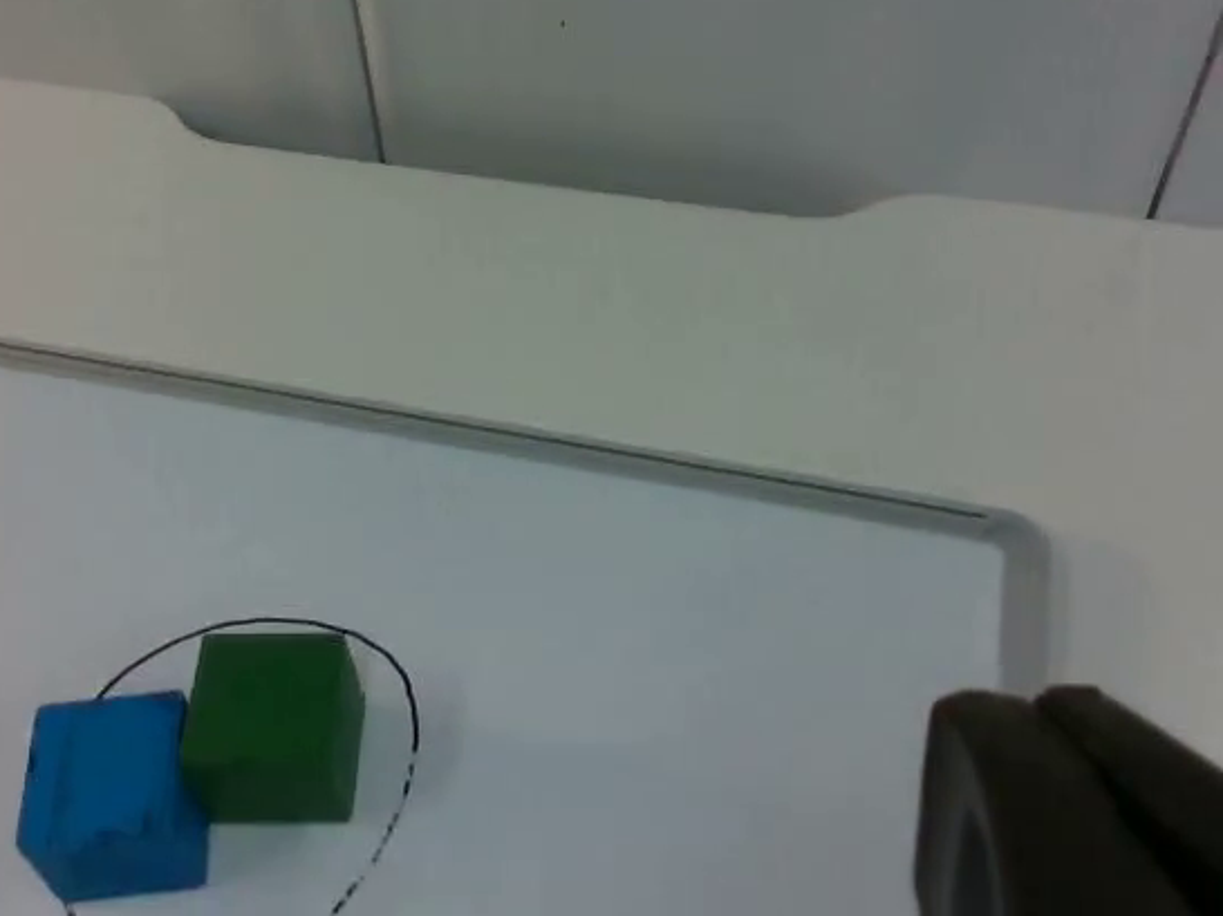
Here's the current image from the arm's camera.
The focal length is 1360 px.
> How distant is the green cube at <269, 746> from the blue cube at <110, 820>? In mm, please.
52 mm
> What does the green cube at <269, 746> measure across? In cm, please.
6.3 cm
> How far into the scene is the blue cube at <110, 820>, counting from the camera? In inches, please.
16.8 in
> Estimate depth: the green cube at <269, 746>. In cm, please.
43.9 cm
